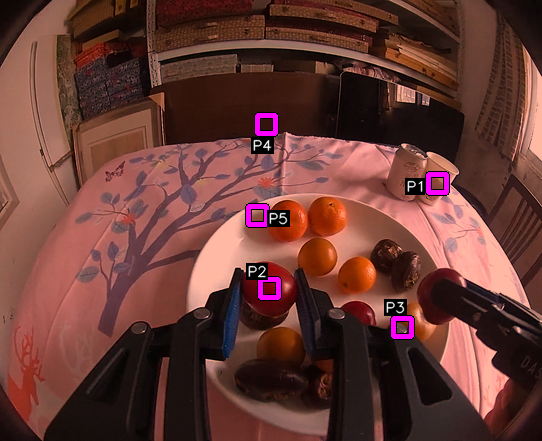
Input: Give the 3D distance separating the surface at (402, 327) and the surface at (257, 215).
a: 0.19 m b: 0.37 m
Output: a: 0.19 m
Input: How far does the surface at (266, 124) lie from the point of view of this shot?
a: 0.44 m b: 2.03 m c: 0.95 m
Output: c: 0.95 m
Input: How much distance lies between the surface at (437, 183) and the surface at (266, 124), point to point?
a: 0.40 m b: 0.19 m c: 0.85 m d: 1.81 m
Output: c: 0.85 m
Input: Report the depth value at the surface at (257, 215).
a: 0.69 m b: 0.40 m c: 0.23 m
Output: c: 0.23 m
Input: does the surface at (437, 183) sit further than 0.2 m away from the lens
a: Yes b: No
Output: a: Yes
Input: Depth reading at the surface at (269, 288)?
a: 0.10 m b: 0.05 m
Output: a: 0.10 m
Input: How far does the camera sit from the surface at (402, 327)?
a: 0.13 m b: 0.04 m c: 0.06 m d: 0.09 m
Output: c: 0.06 m
